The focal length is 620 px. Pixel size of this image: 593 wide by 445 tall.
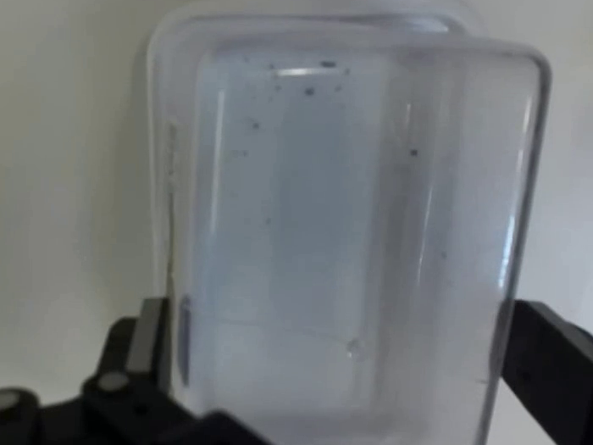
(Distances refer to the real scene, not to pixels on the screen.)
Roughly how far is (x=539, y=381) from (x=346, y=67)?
0.10m

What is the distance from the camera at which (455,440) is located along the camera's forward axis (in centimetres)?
22.1

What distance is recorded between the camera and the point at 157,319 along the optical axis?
14.0 cm

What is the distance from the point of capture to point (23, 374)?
8.50 inches

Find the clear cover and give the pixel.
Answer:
[343,201]

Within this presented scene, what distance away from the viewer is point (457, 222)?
0.680 ft

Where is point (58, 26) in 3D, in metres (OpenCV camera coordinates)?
(-0.075, -0.062, 0.191)

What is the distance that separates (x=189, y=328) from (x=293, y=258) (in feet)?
0.14

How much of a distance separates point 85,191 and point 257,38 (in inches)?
2.98

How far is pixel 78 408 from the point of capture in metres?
0.11

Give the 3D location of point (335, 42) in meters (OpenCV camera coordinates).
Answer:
(0.011, -0.053, 0.190)

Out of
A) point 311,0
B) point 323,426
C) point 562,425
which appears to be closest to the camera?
point 562,425

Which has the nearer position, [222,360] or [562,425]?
[562,425]

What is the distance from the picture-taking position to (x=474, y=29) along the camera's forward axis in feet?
0.69

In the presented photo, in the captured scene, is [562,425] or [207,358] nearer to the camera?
[562,425]

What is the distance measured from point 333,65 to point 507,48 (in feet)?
0.17

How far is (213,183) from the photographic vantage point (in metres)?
0.20

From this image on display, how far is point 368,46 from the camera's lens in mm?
193
